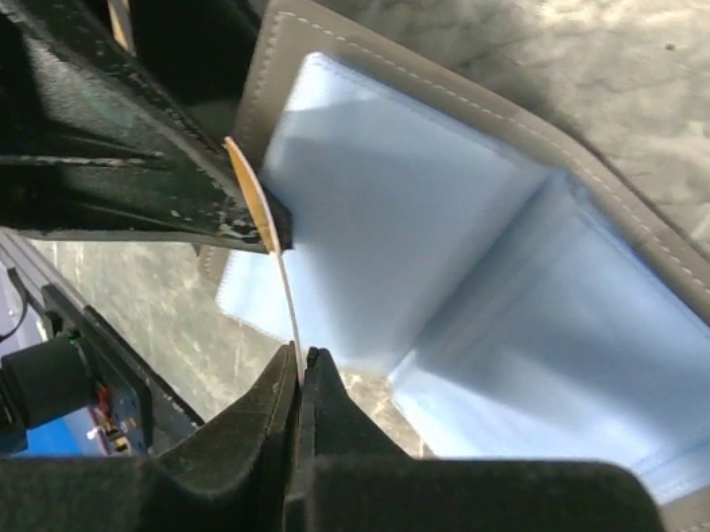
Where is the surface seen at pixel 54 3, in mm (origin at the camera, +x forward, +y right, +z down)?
(126, -66, -57)

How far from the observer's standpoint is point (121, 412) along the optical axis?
1.444 feet

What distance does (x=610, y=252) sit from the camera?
12.8cm

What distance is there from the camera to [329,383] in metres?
0.113

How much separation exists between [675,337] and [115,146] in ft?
0.455

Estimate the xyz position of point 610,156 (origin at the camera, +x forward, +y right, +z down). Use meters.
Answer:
(0.133, 0.057, -0.024)

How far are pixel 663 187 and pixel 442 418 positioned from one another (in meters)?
0.086

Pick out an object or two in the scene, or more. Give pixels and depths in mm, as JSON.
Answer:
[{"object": "gold-orange credit card", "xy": [253, 208], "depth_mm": 151}, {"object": "card holder", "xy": [690, 302], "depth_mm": 125}]

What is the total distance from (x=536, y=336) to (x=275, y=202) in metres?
0.074

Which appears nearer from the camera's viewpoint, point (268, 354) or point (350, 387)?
point (350, 387)

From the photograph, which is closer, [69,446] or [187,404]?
[187,404]

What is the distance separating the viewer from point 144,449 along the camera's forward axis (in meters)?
0.426

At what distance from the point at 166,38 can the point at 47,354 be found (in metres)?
0.346

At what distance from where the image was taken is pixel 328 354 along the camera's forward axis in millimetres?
133

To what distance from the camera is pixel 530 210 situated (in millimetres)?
137

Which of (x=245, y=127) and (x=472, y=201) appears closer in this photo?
(x=472, y=201)

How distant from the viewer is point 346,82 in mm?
132

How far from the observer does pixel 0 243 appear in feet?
2.108
